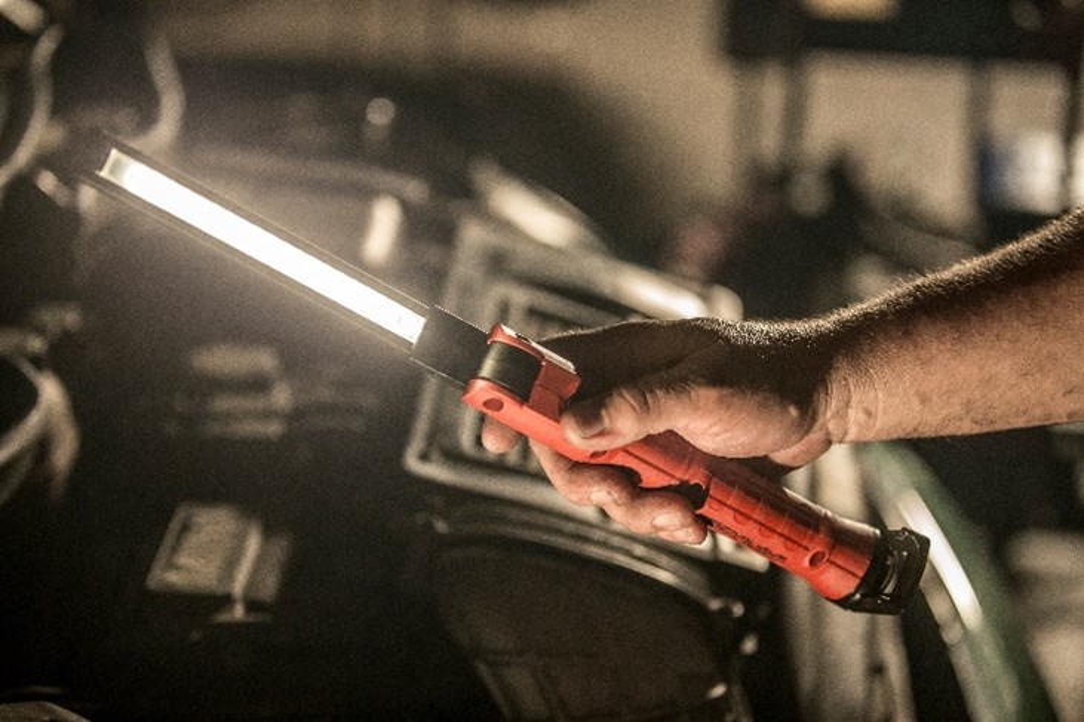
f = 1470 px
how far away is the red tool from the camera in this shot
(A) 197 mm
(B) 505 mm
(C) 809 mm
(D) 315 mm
B

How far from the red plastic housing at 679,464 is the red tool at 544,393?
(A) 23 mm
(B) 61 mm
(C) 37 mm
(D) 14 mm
B

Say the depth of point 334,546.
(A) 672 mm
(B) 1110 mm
A

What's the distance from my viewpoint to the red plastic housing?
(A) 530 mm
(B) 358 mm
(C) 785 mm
A

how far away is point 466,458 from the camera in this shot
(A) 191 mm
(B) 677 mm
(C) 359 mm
B

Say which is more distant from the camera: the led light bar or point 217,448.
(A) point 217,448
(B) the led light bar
A

